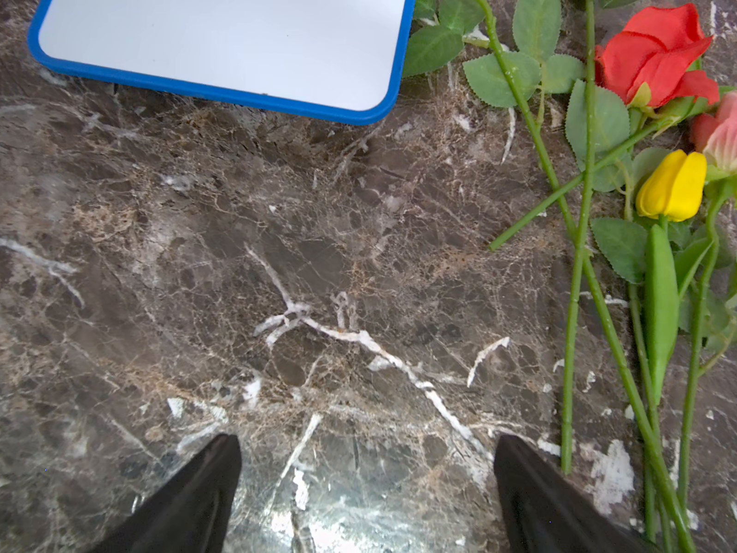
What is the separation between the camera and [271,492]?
0.17m

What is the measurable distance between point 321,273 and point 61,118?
169mm

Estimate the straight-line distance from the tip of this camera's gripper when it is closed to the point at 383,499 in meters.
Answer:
0.11

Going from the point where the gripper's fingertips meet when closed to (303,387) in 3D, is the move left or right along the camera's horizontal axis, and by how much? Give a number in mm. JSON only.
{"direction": "left", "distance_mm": 37}

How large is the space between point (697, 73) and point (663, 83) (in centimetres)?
2.7

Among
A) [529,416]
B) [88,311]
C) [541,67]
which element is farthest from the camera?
[541,67]

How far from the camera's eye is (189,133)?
187 mm

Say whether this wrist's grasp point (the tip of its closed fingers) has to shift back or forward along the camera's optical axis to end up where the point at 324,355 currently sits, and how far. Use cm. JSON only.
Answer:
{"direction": "forward", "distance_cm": 8.9}

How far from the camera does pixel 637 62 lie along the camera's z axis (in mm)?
212

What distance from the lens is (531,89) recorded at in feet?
0.72

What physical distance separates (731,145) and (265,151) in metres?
0.33

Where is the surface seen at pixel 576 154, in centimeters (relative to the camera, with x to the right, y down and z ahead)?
(15.9, -8.8, 23.8)

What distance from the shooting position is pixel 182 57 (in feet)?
0.57

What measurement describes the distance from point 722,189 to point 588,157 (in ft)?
0.38

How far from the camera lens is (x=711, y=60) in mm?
284

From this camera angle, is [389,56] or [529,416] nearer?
[389,56]

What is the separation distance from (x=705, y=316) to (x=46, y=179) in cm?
43.1

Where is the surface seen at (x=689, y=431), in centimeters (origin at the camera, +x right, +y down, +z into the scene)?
(23.0, 10.3, 22.3)

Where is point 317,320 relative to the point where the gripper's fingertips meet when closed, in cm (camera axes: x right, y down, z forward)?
(-3.0, -2.5, 9.1)

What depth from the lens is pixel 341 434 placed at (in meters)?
0.18

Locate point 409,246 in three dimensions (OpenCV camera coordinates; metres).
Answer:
(0.027, -0.019, 0.204)

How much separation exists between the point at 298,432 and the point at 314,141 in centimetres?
16.7

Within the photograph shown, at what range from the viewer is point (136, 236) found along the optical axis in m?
0.17

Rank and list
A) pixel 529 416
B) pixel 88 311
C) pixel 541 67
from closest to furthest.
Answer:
pixel 88 311
pixel 529 416
pixel 541 67

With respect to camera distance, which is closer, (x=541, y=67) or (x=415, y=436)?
(x=415, y=436)

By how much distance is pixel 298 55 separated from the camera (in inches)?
6.80

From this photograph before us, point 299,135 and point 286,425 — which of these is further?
point 299,135
